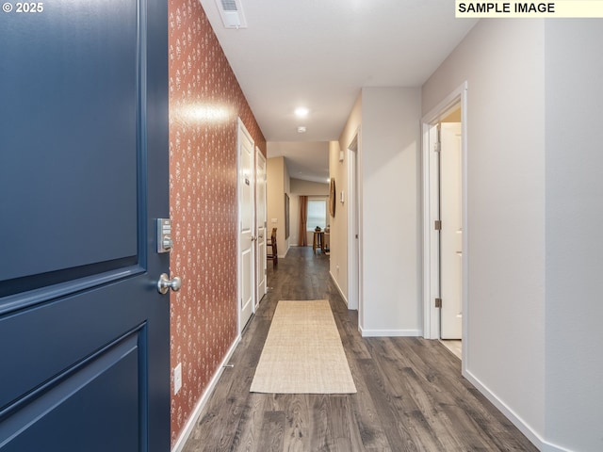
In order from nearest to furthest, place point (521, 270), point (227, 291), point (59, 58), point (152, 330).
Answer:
point (59, 58)
point (152, 330)
point (521, 270)
point (227, 291)

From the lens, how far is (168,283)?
2.98 ft

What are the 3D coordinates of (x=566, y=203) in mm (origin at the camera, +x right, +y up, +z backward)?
(1173, 98, -1361)

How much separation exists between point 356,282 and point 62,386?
341 centimetres

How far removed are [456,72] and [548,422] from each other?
214cm

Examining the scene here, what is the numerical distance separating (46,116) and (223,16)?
170 centimetres

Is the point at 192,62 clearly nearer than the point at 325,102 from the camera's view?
Yes

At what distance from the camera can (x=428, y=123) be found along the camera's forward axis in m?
2.72

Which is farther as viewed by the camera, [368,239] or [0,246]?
[368,239]

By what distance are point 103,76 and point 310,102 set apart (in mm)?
2791

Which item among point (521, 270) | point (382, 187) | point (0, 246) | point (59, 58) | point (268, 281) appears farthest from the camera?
point (268, 281)

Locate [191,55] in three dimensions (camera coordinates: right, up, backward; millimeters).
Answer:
(-584, 910, -1638)

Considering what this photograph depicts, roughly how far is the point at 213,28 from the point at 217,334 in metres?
2.01

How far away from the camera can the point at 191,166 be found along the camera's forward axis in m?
1.63

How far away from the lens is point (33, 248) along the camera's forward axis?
495 mm

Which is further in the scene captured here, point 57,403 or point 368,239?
point 368,239

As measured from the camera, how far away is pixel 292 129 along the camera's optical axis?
13.8 feet

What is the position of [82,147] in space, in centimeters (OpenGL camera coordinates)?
(-42, 15, -59)

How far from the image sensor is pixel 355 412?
171 centimetres

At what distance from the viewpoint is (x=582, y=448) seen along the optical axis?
1.35 m

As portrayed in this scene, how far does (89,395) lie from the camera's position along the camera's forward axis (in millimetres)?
628

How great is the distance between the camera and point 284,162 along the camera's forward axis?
28.3ft

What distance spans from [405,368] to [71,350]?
2189mm
